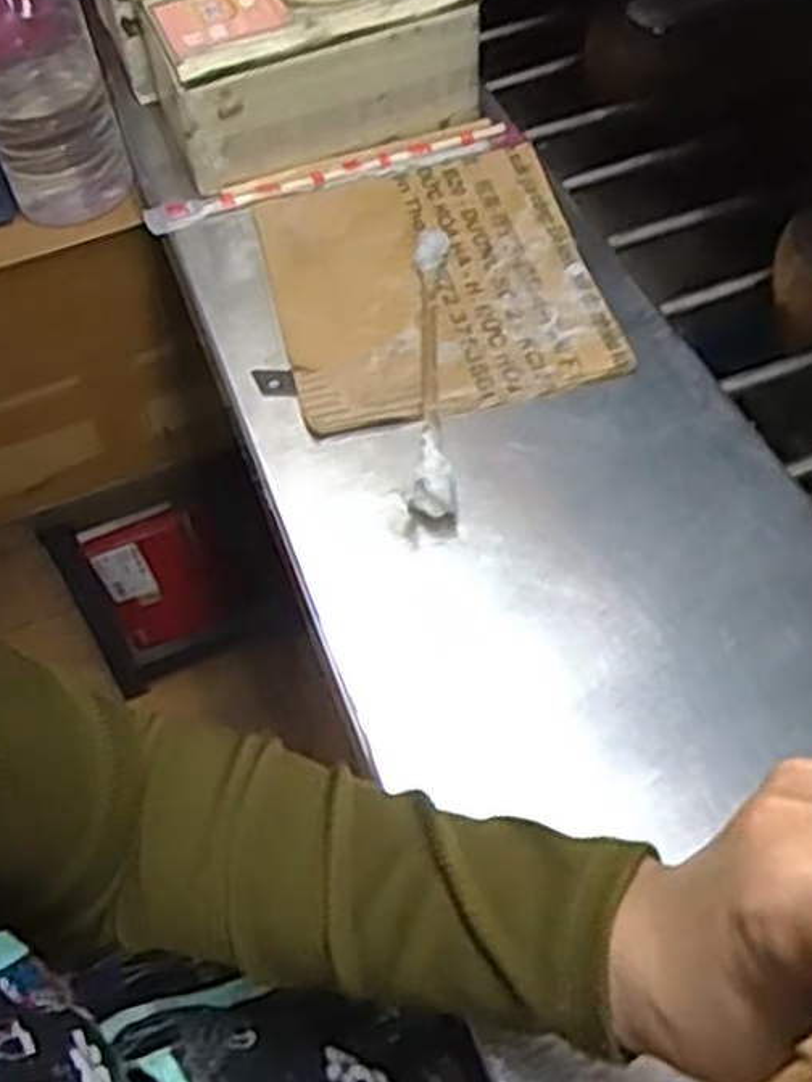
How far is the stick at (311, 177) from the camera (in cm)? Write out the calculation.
Edge pixels: (145, 225), (513, 126)
True size ≈ 24.2 cm
Apparent size = √((513 - 145)² + (225 - 126)²) = 381 px
Focal length ≈ 1090 px
Distance = focal length × true size / apparent size = 1090 × 24.2 / 381 = 69.2 cm
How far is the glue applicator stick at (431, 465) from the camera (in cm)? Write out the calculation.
Edge pixels: (431, 228), (431, 530)
True size ≈ 15.7 cm
Apparent size = 530 - 228 = 302 px
Distance = focal length × true size / apparent size = 1090 × 15.7 / 302 = 56.7 cm
